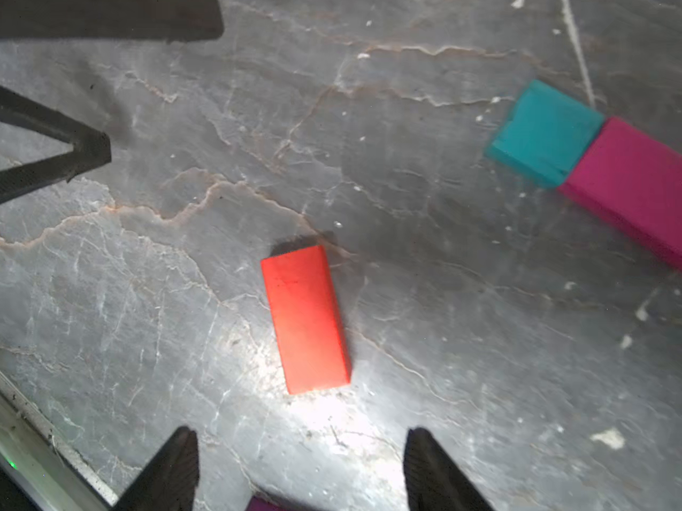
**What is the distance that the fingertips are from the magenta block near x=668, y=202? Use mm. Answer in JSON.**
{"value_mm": 155}

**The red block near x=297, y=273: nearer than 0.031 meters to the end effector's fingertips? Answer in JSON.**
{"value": false}

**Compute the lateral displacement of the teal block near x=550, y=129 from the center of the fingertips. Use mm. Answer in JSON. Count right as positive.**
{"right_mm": 95}

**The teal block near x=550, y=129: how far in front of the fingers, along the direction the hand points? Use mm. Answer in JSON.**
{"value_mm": 85}

